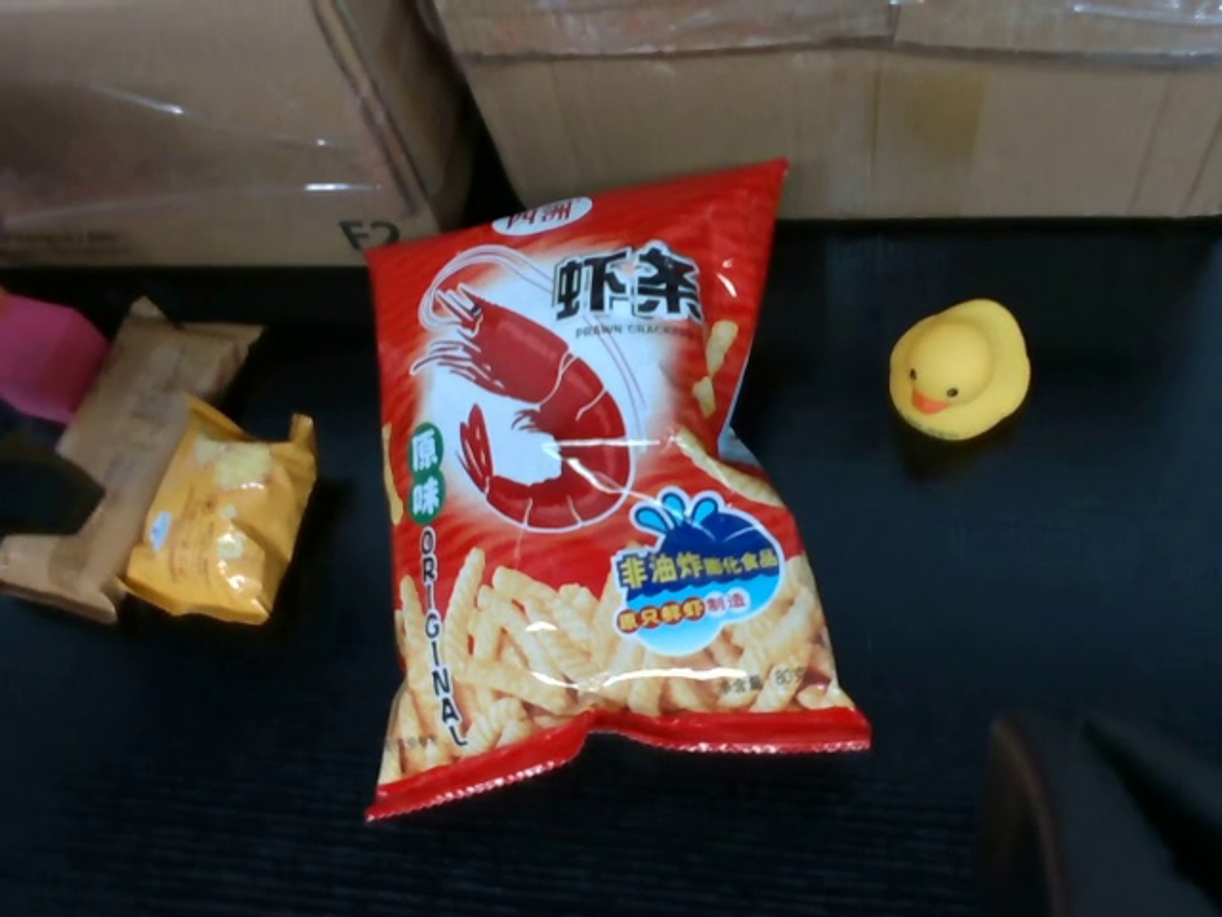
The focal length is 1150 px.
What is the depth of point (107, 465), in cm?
46.0
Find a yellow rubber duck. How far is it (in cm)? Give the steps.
Position in the image: (961, 367)
Edges: (894, 400), (1025, 346)
Apparent span = √((1025 − 894)² + (400 − 346)²) = 142 px
Physical span ≈ 4.9 cm
Distance from the camera = focal length × physical span / apparent span = 1150 × 4.9 / 142 = 39.7 cm
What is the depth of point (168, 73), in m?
0.393
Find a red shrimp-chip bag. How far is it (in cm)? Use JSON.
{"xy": [604, 572], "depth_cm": 35.3}
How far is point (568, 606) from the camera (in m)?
0.354
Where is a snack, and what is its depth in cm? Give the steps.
Position in the image: (214, 553)
Edges: (190, 612), (254, 440)
Apparent span = √((254 − 190)² + (612 − 440)²) = 184 px
Physical span ≈ 6.7 cm
Distance from the camera = focal length × physical span / apparent span = 1150 × 6.7 / 184 = 41.9 cm
